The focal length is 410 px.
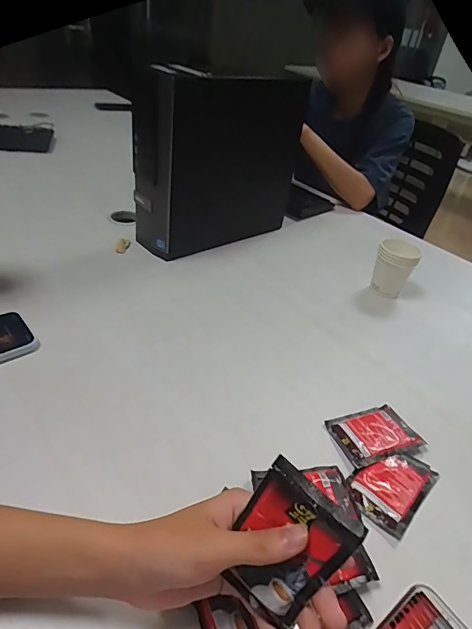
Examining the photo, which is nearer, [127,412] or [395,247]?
[127,412]

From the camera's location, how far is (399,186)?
1.361 m

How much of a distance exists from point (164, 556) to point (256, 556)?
0.195ft

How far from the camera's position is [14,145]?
0.963 meters

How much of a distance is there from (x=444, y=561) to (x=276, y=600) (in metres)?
0.203

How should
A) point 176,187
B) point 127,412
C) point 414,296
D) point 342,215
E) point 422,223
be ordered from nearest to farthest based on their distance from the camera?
point 127,412
point 176,187
point 414,296
point 342,215
point 422,223

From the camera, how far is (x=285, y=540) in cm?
25.7

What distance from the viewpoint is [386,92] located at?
3.447ft

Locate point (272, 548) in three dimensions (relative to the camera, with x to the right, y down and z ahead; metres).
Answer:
(0.022, 0.144, 0.254)

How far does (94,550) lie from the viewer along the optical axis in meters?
0.278

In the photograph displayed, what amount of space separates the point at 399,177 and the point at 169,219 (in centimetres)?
96.9

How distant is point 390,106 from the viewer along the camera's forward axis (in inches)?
41.86

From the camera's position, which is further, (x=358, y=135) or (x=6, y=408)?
(x=358, y=135)

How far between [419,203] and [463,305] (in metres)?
0.730

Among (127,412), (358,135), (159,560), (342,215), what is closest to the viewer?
(159,560)

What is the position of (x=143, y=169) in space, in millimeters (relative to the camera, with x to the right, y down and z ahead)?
(-146, -228, 650)

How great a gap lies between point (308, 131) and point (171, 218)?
38.6 cm

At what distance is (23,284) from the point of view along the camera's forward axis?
599mm

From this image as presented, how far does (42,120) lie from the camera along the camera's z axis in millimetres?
1171

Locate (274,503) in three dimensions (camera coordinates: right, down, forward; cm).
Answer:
(2.5, 12.3, 27.1)

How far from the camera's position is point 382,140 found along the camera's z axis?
3.417 feet

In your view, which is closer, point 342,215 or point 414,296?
point 414,296

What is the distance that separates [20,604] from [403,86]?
282.0 cm
